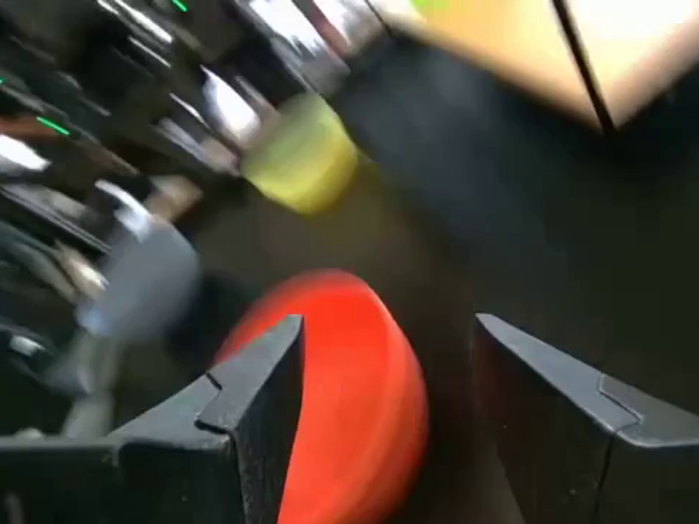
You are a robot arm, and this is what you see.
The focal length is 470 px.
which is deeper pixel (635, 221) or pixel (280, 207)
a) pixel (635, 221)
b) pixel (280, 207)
b) pixel (280, 207)
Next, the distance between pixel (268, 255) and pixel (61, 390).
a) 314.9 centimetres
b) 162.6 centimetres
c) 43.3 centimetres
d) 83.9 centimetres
c) 43.3 centimetres
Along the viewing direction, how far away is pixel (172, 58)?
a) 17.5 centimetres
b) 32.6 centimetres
b) 32.6 centimetres
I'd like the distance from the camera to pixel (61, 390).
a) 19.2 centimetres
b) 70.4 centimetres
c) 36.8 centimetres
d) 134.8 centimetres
b) 70.4 centimetres
